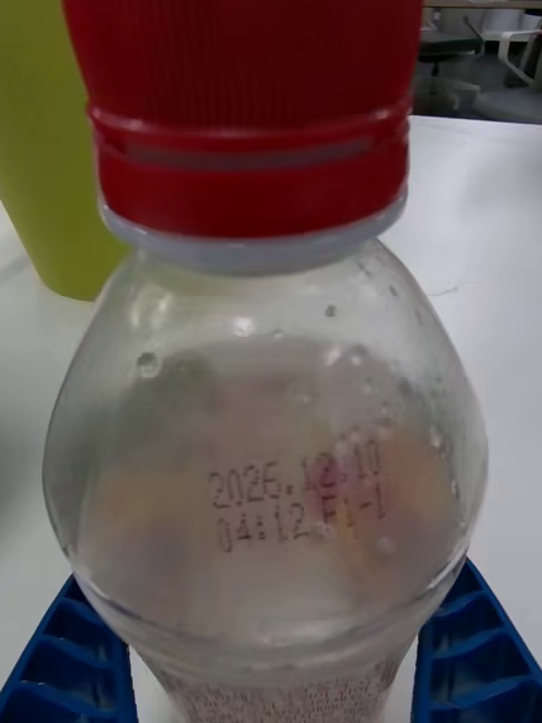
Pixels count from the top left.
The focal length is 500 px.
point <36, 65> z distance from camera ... 26.9 cm.
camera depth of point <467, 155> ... 59.3 cm.
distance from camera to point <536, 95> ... 219.8 cm.
